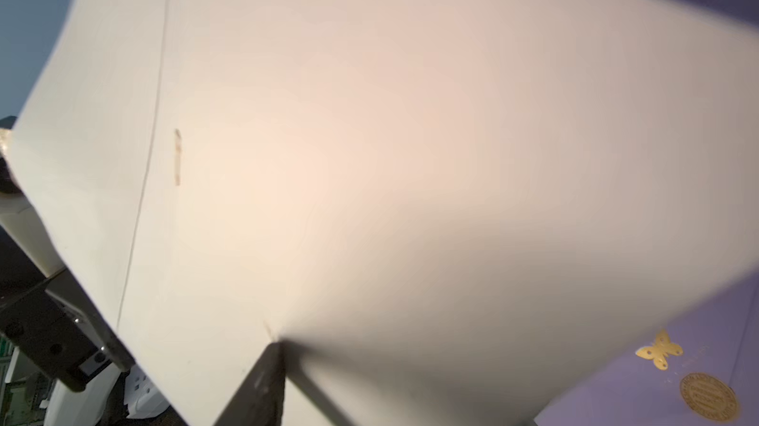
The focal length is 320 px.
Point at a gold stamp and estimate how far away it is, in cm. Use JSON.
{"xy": [707, 395], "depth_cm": 20.8}
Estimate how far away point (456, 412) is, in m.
0.071
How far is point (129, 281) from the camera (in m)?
0.110
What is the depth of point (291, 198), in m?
0.071
